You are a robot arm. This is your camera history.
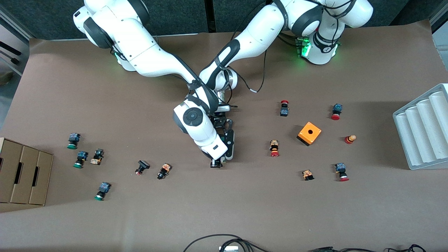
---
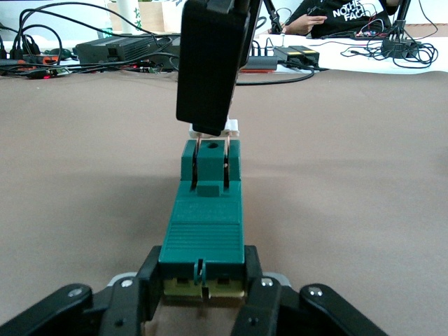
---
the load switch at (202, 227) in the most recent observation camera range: 15.2 centimetres
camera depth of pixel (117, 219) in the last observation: 20.4 centimetres
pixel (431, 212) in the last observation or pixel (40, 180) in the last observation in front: pixel (431, 212) in the last observation
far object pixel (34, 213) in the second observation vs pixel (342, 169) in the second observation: pixel (342, 169) in the second observation
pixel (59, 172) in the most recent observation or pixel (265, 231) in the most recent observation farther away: pixel (59, 172) in the most recent observation
